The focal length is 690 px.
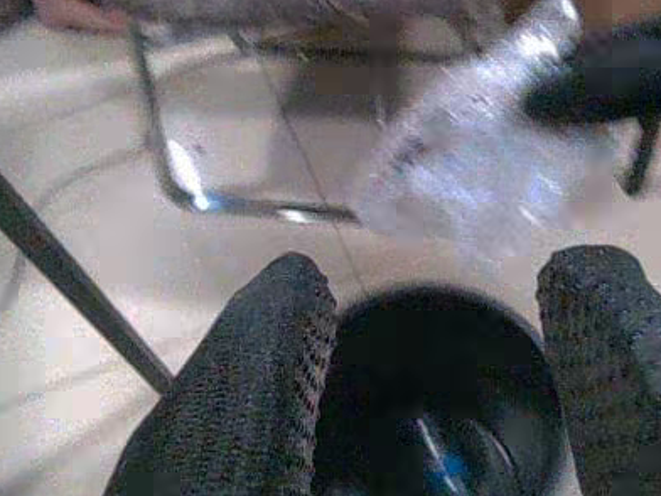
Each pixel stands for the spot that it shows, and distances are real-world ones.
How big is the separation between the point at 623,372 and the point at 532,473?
0.666 m

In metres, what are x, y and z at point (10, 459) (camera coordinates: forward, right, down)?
(0.869, -0.390, 0.258)

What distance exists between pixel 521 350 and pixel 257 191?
53.7 centimetres

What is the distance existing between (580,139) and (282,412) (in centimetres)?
23.1

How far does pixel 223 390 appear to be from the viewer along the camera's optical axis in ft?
0.226

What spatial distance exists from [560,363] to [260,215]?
936 mm

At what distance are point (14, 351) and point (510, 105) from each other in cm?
86.5

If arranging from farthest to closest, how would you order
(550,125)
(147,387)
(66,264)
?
(147,387) → (66,264) → (550,125)

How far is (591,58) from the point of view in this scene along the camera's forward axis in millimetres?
248

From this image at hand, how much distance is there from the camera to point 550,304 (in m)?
0.095

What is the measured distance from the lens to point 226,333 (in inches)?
3.02

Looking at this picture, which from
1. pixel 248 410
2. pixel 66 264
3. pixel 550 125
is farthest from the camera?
pixel 66 264

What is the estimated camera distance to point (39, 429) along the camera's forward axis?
884 millimetres

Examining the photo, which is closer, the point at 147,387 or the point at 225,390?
the point at 225,390

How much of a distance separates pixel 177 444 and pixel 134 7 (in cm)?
78.0

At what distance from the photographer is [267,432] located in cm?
6.6

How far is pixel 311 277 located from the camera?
89mm

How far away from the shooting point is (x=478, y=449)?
0.767 m

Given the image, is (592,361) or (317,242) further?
(317,242)

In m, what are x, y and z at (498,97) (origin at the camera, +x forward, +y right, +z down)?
(0.263, 0.065, -0.059)

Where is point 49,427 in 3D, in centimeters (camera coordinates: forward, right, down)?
(88.4, -34.9, 22.4)

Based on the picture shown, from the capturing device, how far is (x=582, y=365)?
8.3 centimetres
